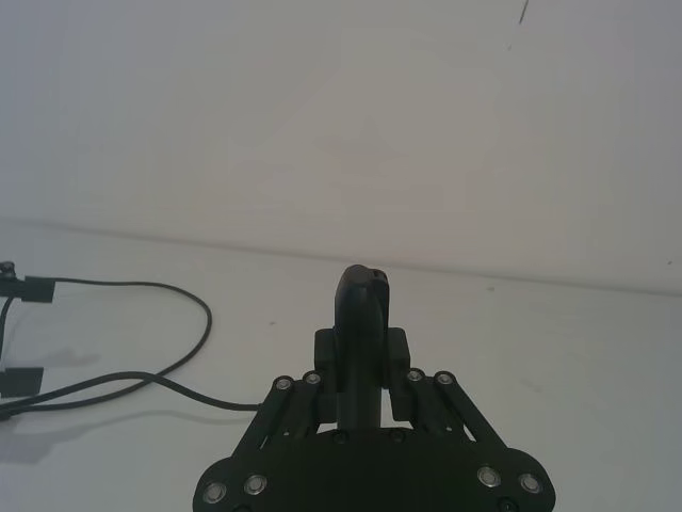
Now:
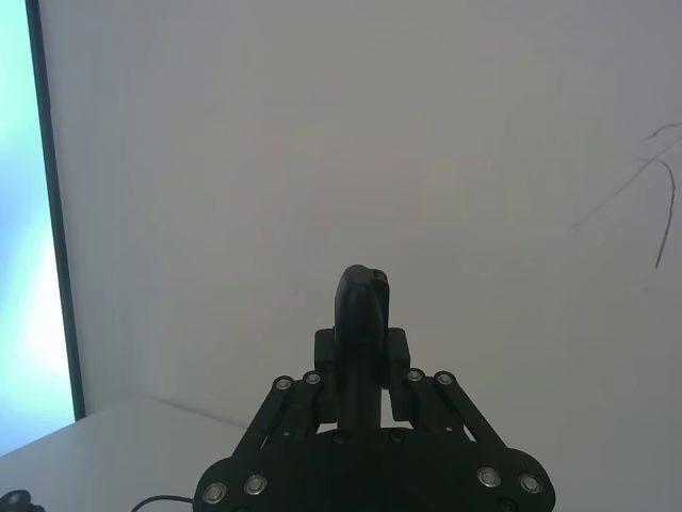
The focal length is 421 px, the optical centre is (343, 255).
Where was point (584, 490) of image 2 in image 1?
[447, 240]
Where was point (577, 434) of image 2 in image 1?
[445, 192]
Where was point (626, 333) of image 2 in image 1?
[493, 89]
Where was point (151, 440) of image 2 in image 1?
[18, 249]
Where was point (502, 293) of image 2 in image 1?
[387, 55]
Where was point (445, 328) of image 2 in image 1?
[332, 97]
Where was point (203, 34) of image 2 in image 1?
out of view
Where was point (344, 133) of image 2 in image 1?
out of view
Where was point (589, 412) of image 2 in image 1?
[457, 170]
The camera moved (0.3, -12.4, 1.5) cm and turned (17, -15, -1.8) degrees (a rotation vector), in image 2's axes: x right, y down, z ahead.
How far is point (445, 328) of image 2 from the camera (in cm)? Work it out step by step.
In image 1: (332, 97)
Lens distortion: small
Without the rotation = (332, 97) rotated by (-17, 15, 1.8) degrees = (445, 228)
Parallax in y = 228 − 328 = -100 px
Pixels from centre = 228 − 255 = -27 px
Depth = (focal length × move down − pixels from centre × move ahead) / parallax = (421 × (-12.4) − (-27) × 1.5) / (-100) = (-5220.4 − (-40.5)) / (-100) = -5179.9 / (-100) = 51.8 cm
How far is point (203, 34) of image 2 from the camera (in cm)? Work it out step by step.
In image 1: out of view, so can't triangulate
Estimated depth ≈ 60.4 cm
